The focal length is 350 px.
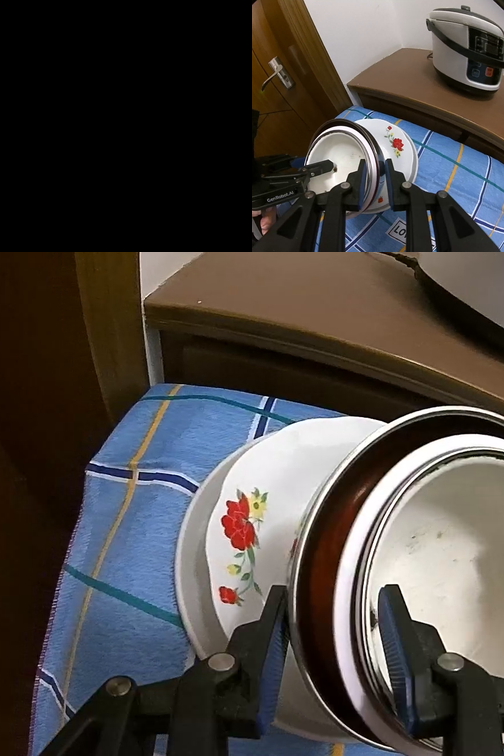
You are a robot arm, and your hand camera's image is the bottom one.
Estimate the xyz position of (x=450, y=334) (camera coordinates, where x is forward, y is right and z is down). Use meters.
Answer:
(0.280, 0.190, -0.175)

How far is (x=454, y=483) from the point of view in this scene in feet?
0.370

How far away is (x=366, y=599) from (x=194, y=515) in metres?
0.129

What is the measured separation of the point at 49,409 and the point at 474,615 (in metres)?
0.362

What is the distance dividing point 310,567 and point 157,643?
4.38 inches

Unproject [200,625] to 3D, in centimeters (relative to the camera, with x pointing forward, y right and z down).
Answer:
(17.1, -2.8, 6.2)

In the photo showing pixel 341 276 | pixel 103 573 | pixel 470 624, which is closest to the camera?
pixel 470 624

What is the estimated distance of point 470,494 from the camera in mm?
117

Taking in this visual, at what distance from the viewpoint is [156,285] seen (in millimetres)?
263

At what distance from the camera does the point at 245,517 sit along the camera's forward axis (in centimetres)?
17.9

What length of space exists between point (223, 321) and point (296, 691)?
10.49 inches

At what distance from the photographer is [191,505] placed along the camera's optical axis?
0.672ft

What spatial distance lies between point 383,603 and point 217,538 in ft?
0.291

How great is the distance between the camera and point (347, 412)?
1.002 feet

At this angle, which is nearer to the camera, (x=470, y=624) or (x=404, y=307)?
(x=470, y=624)

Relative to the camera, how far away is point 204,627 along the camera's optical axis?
6.74 inches

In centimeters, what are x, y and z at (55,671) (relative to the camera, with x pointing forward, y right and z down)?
(17.3, -12.7, 9.9)

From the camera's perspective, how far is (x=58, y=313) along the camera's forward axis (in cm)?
18.8

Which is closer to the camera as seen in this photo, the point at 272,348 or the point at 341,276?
the point at 272,348

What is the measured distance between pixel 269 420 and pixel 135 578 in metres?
0.146

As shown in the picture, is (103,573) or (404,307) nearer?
(103,573)

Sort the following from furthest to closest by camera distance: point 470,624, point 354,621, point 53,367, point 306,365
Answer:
point 306,365 → point 53,367 → point 470,624 → point 354,621

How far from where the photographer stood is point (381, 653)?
0.315 ft
